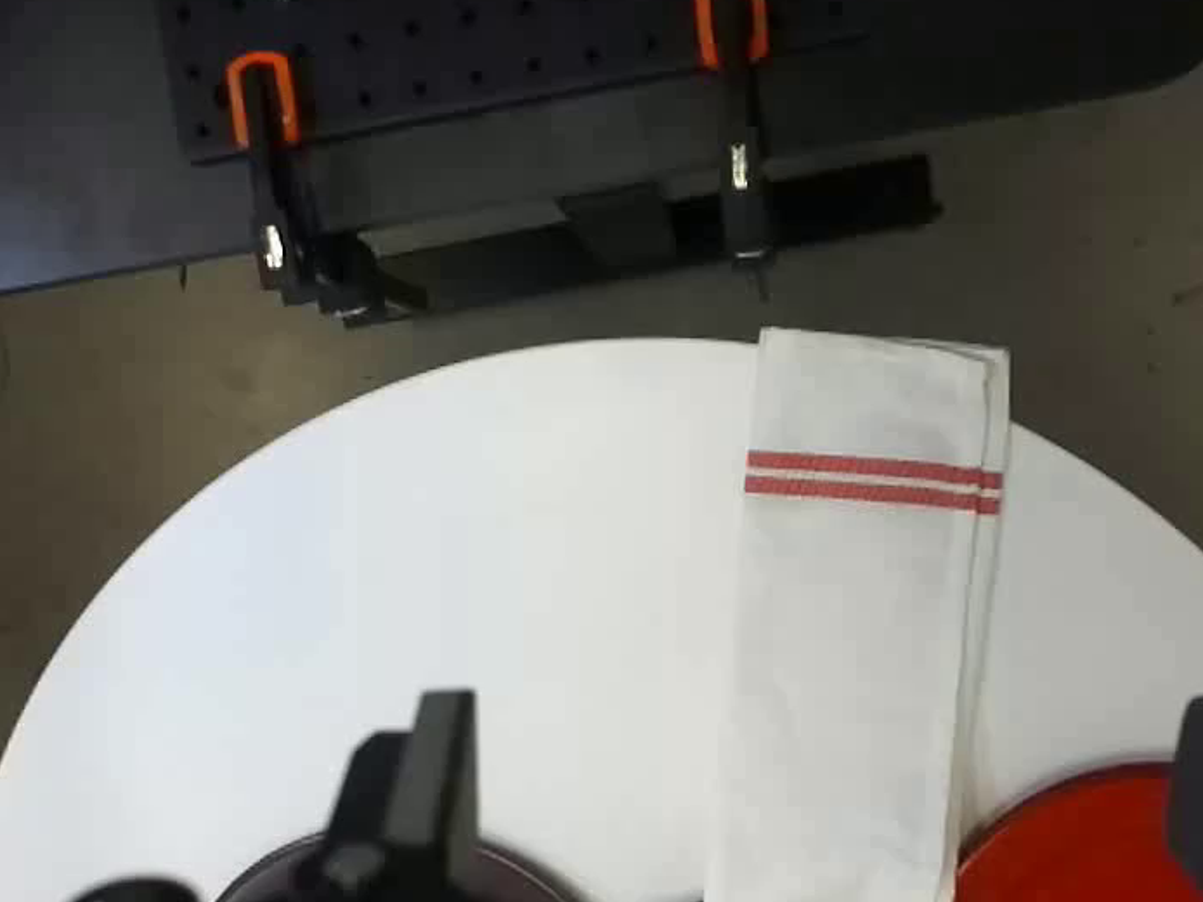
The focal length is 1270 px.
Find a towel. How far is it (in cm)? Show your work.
Location: (883, 413)
Edge pixels: (730, 678), (974, 704)
Span in pixels = sqrt((974 - 730)**2 + (704 - 678)**2) = 245 px
True span ~ 14.1 cm
Depth = focal length * true span / span in pixels = 1270 * 14.1 / 245 = 73.1 cm
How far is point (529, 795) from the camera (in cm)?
77.9
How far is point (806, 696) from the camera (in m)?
0.74
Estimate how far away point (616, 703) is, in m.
0.76
